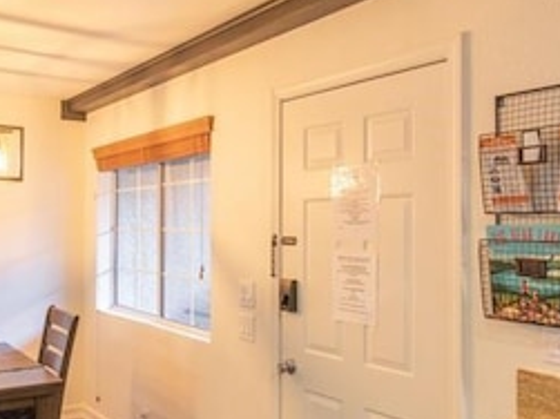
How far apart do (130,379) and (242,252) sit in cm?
150

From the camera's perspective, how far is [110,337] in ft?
13.4

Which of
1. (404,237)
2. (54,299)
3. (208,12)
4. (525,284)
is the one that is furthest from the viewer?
(54,299)

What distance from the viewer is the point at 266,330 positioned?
2.77 m

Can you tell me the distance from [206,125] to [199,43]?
0.41 meters

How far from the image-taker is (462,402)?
2.05 meters

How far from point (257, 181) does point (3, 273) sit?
7.41 ft

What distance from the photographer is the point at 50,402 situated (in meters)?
2.63

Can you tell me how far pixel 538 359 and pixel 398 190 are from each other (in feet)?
2.30

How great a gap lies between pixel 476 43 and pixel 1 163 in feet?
7.40

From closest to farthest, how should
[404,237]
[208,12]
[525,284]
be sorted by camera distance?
[525,284], [404,237], [208,12]

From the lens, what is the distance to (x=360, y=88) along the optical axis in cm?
243

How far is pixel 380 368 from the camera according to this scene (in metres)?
2.32

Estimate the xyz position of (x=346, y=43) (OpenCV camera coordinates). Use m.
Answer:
(0.23, -0.64, 2.48)

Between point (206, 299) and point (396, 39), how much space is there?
1730mm

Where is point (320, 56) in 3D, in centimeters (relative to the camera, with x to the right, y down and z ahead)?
(14, -62, 258)

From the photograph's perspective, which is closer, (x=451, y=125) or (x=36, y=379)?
(x=451, y=125)

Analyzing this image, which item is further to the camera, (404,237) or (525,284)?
(404,237)

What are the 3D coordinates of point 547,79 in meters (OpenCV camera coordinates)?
(0.74, -0.37, 1.94)

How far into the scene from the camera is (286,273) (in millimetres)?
2683

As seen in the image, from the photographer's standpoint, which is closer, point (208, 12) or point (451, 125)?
point (451, 125)

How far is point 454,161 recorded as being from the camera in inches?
82.7

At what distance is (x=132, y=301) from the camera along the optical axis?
4.16 m
